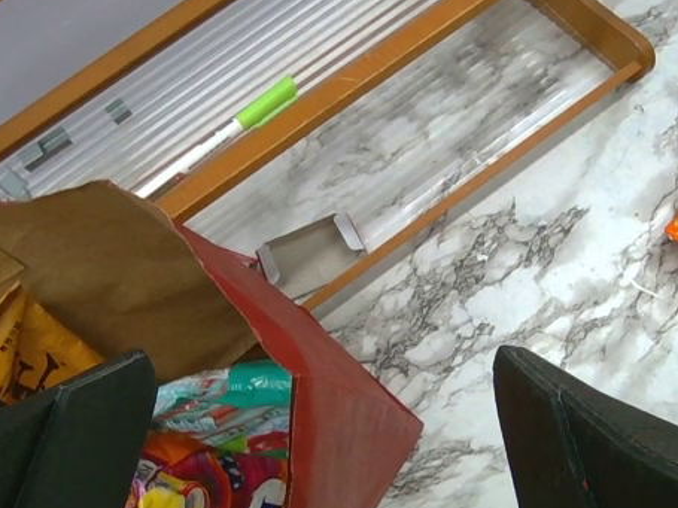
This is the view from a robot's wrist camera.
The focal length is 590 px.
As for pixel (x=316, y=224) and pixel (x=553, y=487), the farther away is pixel (x=316, y=224).
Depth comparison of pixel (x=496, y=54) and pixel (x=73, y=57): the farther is pixel (x=496, y=54).
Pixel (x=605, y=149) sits 47 centimetres from the camera.
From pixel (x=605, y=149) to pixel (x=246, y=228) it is 31 centimetres.
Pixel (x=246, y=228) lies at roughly 51 centimetres from the camera.
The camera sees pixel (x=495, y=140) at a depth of 50 centimetres.
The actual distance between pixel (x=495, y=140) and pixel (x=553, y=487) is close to 43 centimetres.
